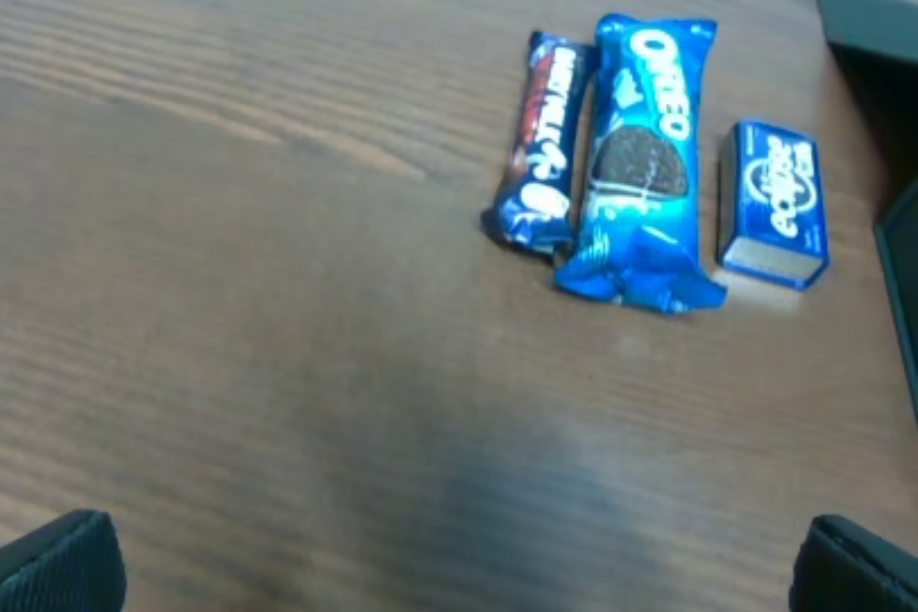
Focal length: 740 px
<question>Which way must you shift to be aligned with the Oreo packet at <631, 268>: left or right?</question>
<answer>Right.</answer>
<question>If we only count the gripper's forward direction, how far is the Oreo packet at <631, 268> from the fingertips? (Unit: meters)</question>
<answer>About 0.168 meters.</answer>
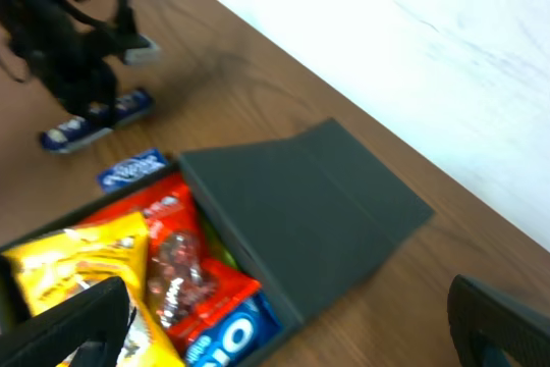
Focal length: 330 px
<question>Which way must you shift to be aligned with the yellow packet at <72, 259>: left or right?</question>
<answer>Left.</answer>
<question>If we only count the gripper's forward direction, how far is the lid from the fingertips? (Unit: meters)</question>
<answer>About 0.260 meters.</answer>
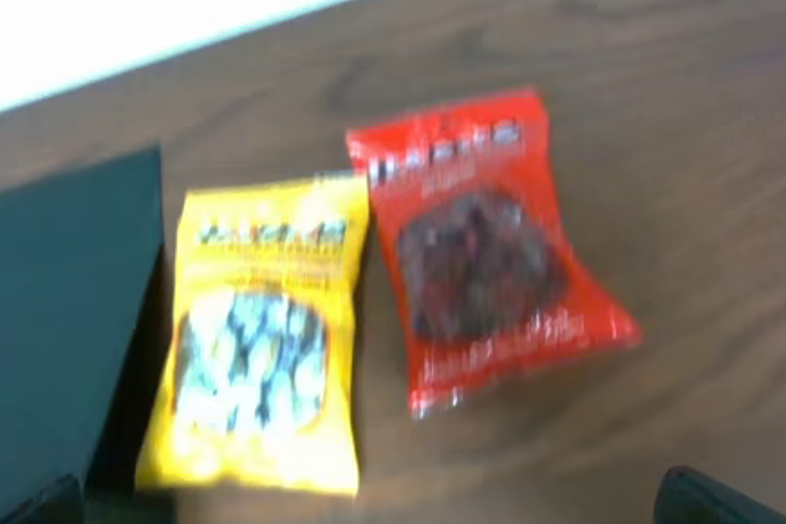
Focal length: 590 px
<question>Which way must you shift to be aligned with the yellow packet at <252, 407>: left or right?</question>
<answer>Left.</answer>
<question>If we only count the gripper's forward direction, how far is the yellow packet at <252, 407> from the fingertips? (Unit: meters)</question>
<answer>About 0.170 meters.</answer>
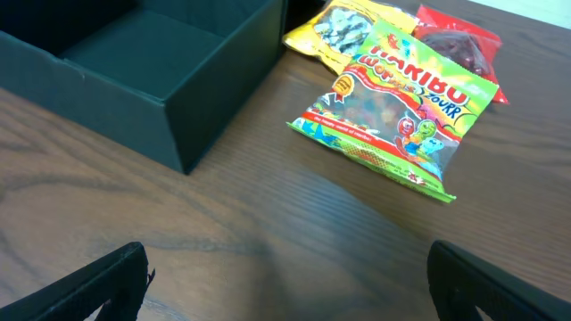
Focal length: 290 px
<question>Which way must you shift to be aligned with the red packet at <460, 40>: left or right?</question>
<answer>Right.</answer>
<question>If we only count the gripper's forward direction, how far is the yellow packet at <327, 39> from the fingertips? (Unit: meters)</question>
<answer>About 0.280 meters.</answer>
